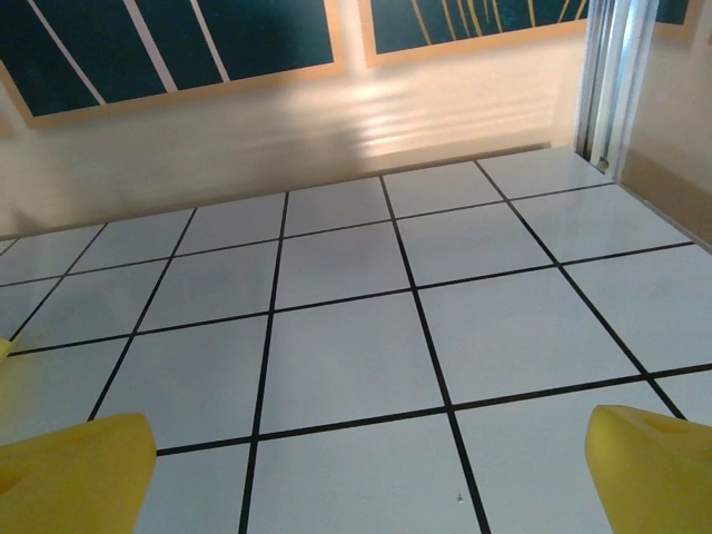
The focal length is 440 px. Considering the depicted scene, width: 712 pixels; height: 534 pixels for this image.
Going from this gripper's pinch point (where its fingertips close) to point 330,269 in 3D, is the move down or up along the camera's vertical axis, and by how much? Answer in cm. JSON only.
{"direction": "up", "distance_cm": 3.6}

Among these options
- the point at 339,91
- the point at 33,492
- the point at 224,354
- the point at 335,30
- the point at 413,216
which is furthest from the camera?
the point at 339,91

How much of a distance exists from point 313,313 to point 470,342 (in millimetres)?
105

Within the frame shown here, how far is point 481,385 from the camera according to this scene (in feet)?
0.76

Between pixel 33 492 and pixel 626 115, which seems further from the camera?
pixel 626 115

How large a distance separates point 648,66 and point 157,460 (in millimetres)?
511

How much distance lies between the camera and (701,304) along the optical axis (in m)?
0.25

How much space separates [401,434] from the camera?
0.21 metres

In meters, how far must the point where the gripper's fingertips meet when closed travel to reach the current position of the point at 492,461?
0.13

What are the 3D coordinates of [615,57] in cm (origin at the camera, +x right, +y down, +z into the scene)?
(25.5, -21.0, 42.7)

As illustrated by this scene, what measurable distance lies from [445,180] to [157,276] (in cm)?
28.0

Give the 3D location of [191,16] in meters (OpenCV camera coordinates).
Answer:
(-0.151, -0.236, 0.402)

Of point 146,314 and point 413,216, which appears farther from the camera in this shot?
point 413,216

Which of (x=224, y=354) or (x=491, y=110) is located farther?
(x=491, y=110)

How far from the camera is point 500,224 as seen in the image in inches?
14.02

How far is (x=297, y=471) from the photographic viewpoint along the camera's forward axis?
0.21 m

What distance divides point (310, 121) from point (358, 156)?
0.206ft

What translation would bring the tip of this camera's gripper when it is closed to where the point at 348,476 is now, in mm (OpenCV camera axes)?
(-5, 59, 107)

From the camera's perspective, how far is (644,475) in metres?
0.07

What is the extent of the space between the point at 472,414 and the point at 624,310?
0.392 feet

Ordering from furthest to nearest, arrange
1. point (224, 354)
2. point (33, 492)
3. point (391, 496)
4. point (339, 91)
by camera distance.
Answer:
1. point (339, 91)
2. point (224, 354)
3. point (391, 496)
4. point (33, 492)

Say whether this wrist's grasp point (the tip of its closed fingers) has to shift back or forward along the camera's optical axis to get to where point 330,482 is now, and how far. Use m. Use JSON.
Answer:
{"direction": "forward", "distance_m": 0.106}

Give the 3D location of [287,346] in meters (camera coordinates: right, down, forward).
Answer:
(-0.043, 0.047, 0.275)

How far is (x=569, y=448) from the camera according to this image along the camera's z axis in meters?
0.20

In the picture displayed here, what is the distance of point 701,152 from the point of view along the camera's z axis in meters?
0.36

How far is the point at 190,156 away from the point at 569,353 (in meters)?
0.41

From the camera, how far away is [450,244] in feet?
1.12
